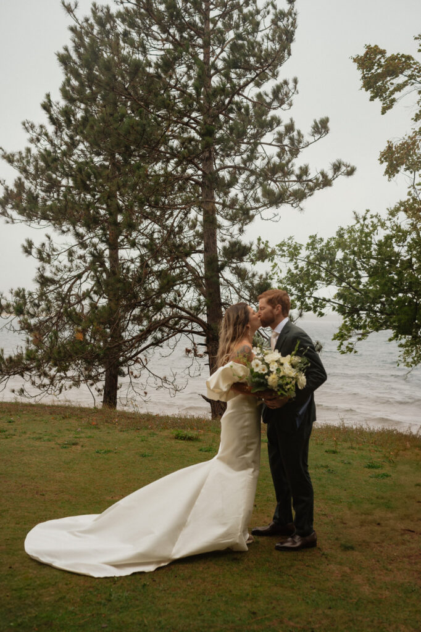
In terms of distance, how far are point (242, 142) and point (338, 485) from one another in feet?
27.0

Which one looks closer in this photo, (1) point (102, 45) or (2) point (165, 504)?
(2) point (165, 504)

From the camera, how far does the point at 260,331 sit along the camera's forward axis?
12.6m

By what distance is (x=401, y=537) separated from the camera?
5293 mm

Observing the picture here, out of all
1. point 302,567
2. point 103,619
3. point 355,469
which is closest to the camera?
point 103,619

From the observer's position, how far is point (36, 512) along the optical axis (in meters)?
5.64

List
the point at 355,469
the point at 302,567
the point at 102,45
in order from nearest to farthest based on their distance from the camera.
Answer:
the point at 302,567 < the point at 355,469 < the point at 102,45

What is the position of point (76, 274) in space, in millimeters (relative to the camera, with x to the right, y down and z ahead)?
(-3532, -1085, 13867)

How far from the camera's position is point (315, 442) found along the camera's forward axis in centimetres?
1039

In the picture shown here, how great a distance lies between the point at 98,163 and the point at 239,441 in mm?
11042

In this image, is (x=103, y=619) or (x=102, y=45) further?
(x=102, y=45)

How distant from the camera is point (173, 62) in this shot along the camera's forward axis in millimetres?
11664

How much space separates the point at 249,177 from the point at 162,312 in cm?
394

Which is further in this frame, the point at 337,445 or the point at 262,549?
the point at 337,445

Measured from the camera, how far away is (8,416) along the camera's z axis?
1184cm

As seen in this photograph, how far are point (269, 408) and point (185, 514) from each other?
46.8 inches

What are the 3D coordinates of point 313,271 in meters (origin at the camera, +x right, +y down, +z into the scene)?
(2.04, -0.88, 10.37)

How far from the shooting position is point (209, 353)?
482 inches

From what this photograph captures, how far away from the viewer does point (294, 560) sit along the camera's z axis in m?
4.56

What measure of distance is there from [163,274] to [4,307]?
419cm

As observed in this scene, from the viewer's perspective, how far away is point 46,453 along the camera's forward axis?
27.5 ft

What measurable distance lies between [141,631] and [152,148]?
9.52 metres

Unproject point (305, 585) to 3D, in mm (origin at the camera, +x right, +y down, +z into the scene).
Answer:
(738, 2098, 4086)
